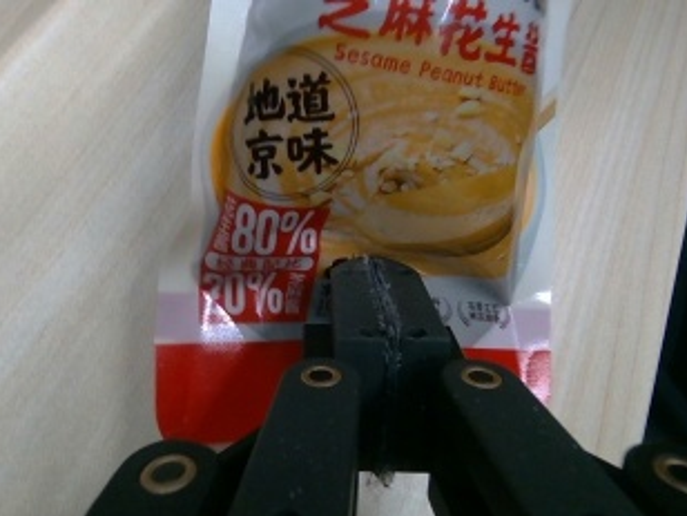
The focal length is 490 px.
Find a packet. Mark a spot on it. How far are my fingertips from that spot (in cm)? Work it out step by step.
Where the fingertips would meet: at (369, 300), depth ≈ 11.4 cm
Packet: at (364, 155), depth ≈ 10.8 cm
Forward = object depth − fingertip depth = 10.8 − 11.4 = -0.6 cm
Right of the fingertips ≈ -0.1 cm
Down from the fingertips ≈ -3.3 cm
Straight-line distance = √(forward² + right² + down²) = √((-0.6)² + (-0.1)² + (-3.3)²) = 3.4 cm
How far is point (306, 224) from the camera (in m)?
0.109
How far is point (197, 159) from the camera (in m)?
0.110
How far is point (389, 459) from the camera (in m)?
0.076
